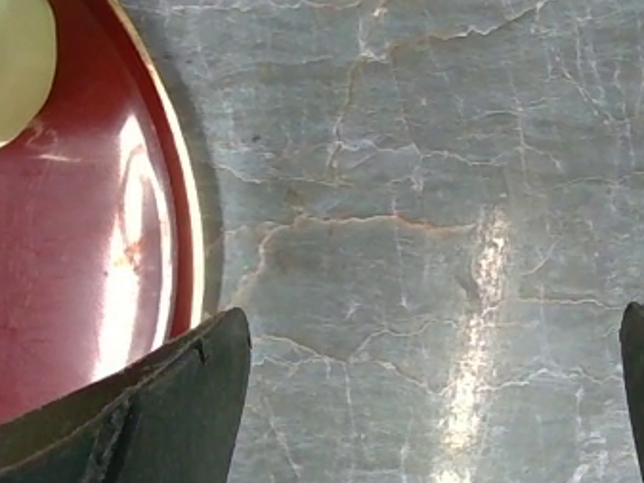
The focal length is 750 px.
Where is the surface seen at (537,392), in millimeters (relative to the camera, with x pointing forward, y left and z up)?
(303, -90, -63)

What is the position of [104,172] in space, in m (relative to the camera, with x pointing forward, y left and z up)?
(0.275, 0.074, 0.024)

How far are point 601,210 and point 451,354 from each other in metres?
0.085

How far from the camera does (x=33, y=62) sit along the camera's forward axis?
0.222 m

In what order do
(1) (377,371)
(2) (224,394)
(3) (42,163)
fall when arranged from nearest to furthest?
(2) (224,394) < (3) (42,163) < (1) (377,371)

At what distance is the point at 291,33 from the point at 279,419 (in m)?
0.147

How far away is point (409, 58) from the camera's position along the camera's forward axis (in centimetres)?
28.1

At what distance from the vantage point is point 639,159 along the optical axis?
292 millimetres

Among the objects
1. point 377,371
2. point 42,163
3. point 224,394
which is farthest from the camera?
point 377,371

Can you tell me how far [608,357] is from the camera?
0.994 feet

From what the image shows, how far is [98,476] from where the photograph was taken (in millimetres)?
89

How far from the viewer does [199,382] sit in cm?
12.3

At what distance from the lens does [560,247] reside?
295mm

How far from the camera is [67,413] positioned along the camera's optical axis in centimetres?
9.9

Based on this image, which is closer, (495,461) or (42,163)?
(42,163)

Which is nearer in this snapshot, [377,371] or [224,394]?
[224,394]

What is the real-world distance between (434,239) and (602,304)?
0.078m

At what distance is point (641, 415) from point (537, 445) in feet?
0.623

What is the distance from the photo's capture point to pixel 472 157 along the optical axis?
0.945 feet

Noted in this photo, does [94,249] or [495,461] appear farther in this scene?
[495,461]

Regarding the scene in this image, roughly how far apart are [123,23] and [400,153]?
10.6 cm

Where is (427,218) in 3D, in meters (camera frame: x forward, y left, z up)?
(0.290, -0.041, 0.009)

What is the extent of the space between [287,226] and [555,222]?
10.7 centimetres
